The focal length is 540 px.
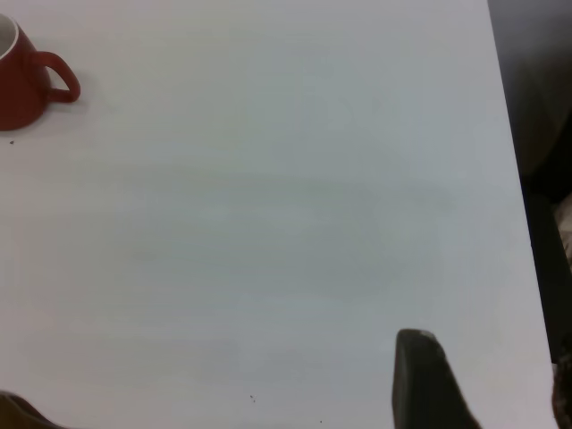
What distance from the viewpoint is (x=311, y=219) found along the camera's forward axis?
1.724 feet

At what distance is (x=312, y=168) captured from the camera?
552 millimetres

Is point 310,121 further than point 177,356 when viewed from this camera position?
Yes

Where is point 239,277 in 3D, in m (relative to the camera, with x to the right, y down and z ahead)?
(-0.038, 0.053, 0.496)

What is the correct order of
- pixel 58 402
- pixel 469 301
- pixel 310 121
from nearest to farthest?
pixel 58 402 < pixel 469 301 < pixel 310 121

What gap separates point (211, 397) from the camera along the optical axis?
0.448 meters

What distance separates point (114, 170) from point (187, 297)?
0.506 feet

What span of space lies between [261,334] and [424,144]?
26.4cm

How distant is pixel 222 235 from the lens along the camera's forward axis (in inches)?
20.23

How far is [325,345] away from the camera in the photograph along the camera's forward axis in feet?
1.545

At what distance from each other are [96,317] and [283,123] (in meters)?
0.268

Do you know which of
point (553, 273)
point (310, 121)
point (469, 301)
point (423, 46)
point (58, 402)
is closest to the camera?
point (58, 402)

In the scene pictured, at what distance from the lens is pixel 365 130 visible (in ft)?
1.890

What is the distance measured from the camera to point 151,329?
0.471 metres

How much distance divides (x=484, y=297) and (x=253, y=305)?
21.0 cm

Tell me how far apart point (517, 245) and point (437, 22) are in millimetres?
292

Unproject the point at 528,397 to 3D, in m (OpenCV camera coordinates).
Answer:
(0.206, 0.149, 0.458)

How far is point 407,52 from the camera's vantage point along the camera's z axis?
24.77 inches

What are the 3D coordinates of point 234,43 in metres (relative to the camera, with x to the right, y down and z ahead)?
(-0.053, -0.201, 0.625)

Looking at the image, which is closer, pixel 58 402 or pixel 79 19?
pixel 58 402

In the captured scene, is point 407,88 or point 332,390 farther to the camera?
point 407,88

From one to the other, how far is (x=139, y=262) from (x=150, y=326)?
6.2cm

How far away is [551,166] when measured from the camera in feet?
2.689
